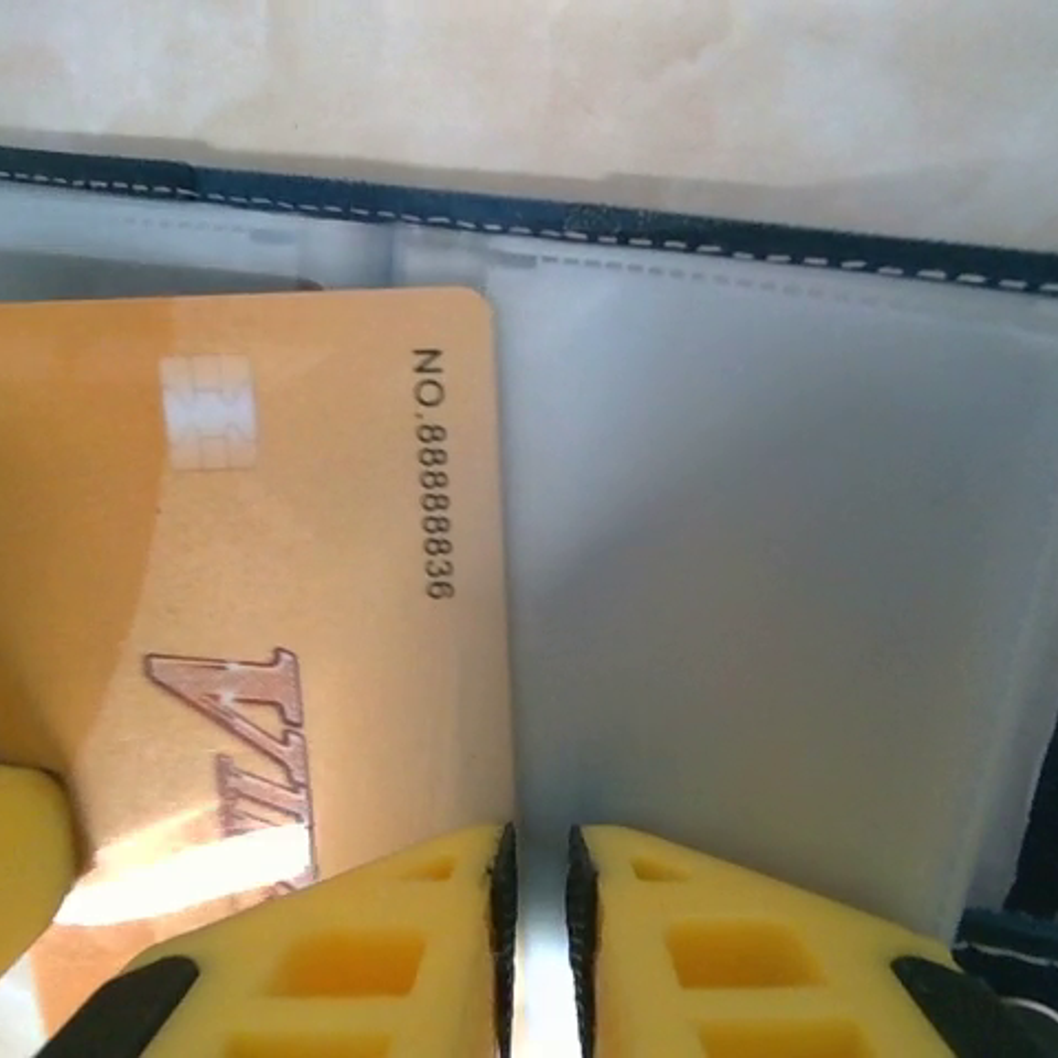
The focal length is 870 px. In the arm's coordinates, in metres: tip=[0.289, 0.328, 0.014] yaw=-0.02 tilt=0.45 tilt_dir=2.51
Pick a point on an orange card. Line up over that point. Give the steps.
Orange card: pixel (214, 574)
Going straight down, the gripper lands at: (551, 861)
Error right in the image ≈ -0.032 m
Error up in the image ≈ 0.032 m
Image right, in the arm's axes = (cos(yaw), sin(yaw)) = (cos(-0.02), sin(-0.02)) = (1.000, -0.020)
Image up, in the arm's axes = (-sin(yaw), cos(yaw)) = (0.020, 1.000)
Move = error right * image right + error up * image up = -0.032 * (1.000, -0.020) + 0.032 * (0.020, 1.000) = (-0.031, 0.033) m
New position = tip + move = (0.289, 0.328) + (-0.031, 0.033) = (0.258, 0.361) m
Distance to move = sqrt((-0.031)^2 + 0.033^2) = 0.045 m
Lined up before moving (within 0.02 m)? 0.045 >= 0.02, so no
